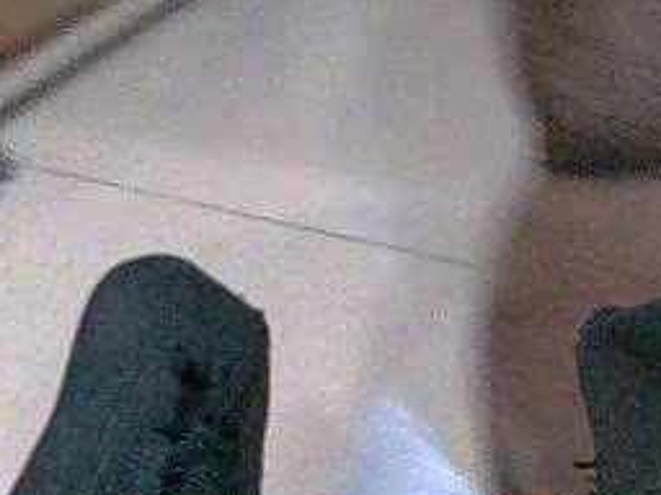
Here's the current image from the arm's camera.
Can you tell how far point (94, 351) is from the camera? Approximately 7.7 cm.
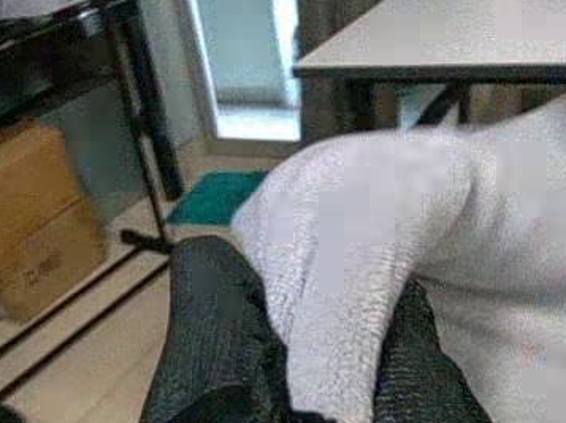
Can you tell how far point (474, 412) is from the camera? Approximately 6.2 cm.
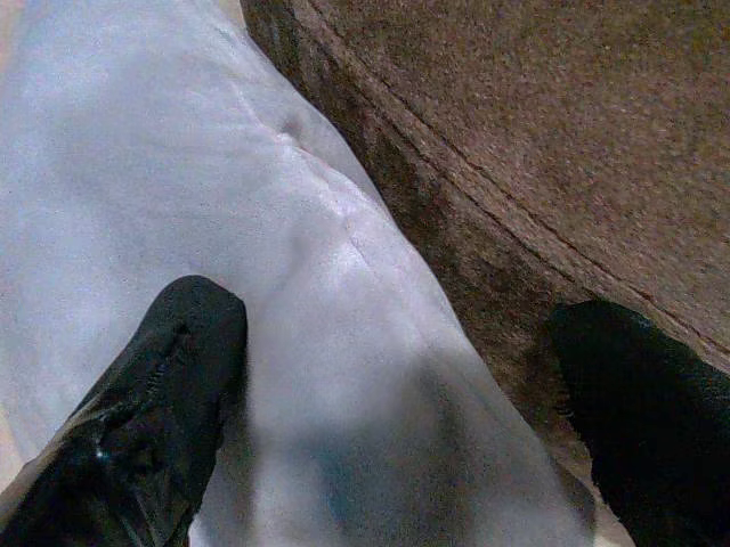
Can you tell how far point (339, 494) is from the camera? Approximately 8.3 cm.
